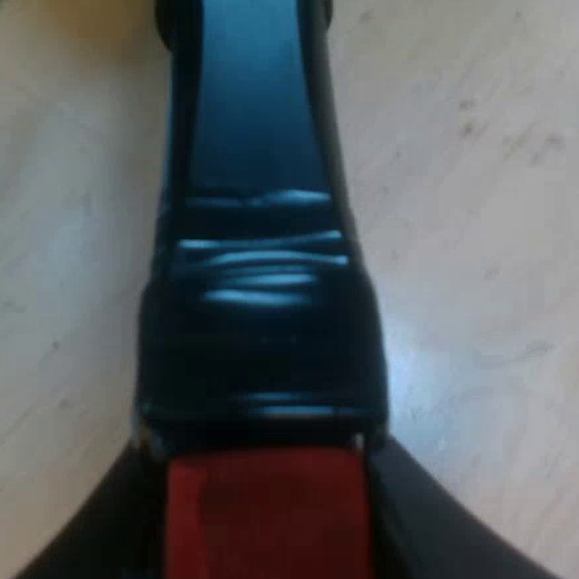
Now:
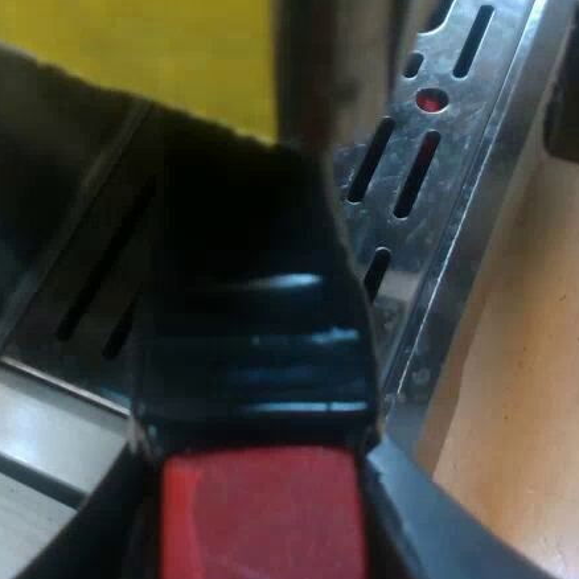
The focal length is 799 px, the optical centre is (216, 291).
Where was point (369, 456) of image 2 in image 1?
on the gripper
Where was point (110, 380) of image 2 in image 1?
out of view
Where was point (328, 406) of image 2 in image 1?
moved
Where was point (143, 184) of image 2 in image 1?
out of view
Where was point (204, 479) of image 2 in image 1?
moved
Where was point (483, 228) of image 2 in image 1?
out of view
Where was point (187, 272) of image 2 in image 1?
moved
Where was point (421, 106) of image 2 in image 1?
out of view
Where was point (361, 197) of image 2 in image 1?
out of view
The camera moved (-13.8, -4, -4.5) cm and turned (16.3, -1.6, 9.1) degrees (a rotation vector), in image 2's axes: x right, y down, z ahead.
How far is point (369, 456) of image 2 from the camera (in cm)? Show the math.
Same point in image 1: it moves with the camera, so can't triangulate
Depth by eye ≈ 9.6 cm
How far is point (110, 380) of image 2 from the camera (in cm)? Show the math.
Same point in image 1: out of view, so can't triangulate
Depth by eye ≈ 23.2 cm
